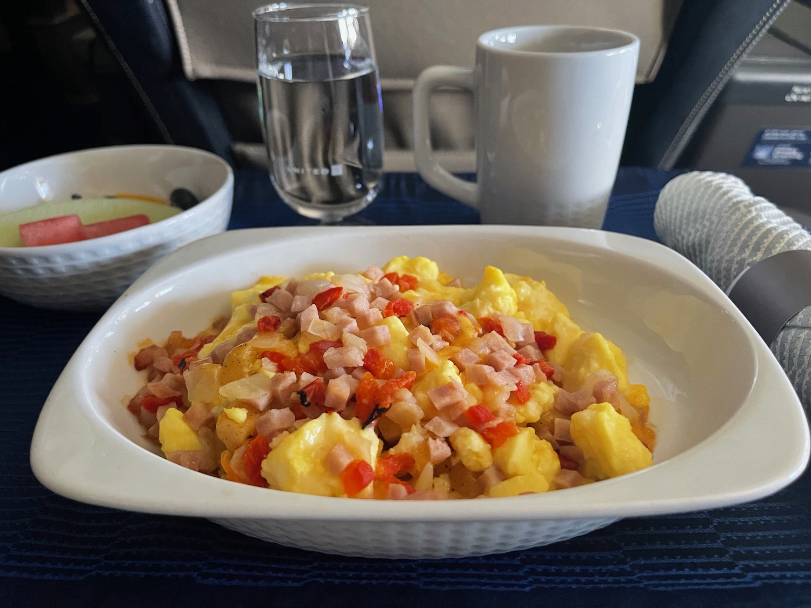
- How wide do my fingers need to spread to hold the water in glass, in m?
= 0.051
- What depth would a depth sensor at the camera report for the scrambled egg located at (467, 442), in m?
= 0.238
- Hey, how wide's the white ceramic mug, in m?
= 0.089
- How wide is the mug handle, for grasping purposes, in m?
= 0.034
